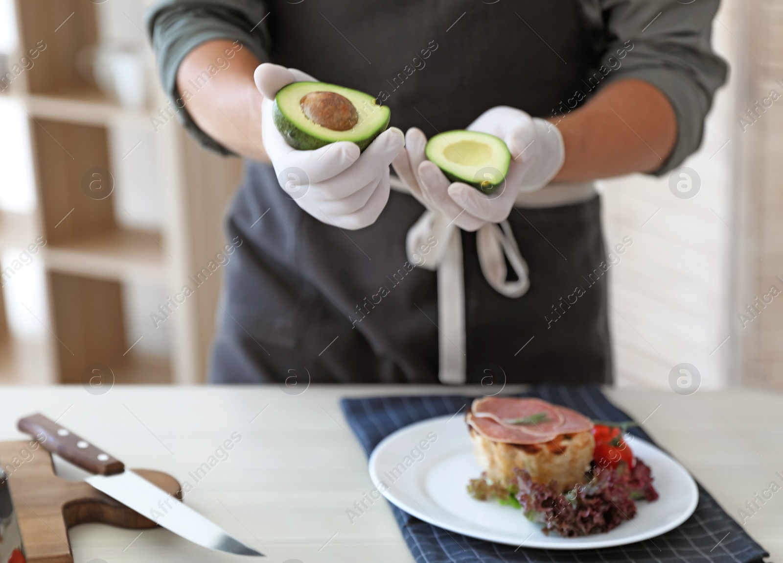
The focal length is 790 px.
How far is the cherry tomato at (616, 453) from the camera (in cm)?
75.7
